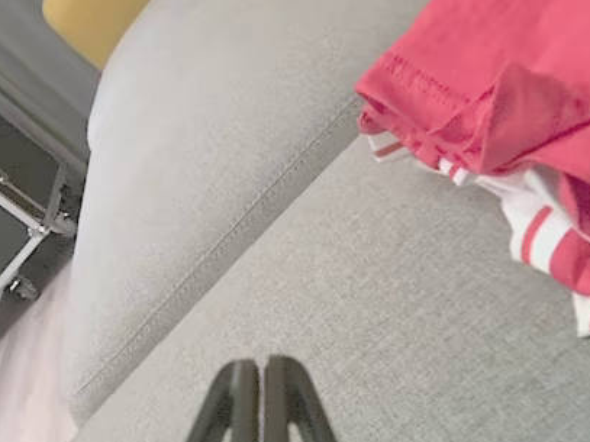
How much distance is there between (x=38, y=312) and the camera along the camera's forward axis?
249.8cm

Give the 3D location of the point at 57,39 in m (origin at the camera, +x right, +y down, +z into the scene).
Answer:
(-1.127, -0.850, 3.465)

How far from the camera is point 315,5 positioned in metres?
0.76

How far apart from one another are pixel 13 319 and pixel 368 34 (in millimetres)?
2480

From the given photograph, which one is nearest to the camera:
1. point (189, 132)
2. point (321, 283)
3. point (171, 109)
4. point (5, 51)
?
point (321, 283)

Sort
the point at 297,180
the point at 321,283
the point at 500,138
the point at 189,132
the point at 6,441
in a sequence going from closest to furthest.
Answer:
the point at 500,138 < the point at 321,283 < the point at 297,180 < the point at 189,132 < the point at 6,441

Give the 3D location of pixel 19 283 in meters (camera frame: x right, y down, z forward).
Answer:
(-1.077, 0.241, 2.729)

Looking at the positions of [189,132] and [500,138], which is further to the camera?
[189,132]

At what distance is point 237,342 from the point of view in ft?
1.09

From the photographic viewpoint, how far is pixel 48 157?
336.9 cm

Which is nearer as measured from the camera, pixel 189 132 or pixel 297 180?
pixel 297 180

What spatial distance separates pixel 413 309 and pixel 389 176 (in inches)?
4.14

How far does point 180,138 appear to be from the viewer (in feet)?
2.57

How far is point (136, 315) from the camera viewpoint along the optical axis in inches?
24.26

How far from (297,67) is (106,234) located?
28.5 centimetres

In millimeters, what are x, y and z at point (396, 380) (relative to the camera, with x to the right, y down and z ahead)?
(33, 52, 231)

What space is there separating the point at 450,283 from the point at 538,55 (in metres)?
0.08

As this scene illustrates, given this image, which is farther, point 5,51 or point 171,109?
point 5,51

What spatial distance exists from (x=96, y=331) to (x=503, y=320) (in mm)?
499

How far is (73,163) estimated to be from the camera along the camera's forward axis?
11.875 ft

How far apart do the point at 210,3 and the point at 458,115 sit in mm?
1198

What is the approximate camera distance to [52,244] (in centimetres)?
289.2

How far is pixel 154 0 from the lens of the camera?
244.9 cm
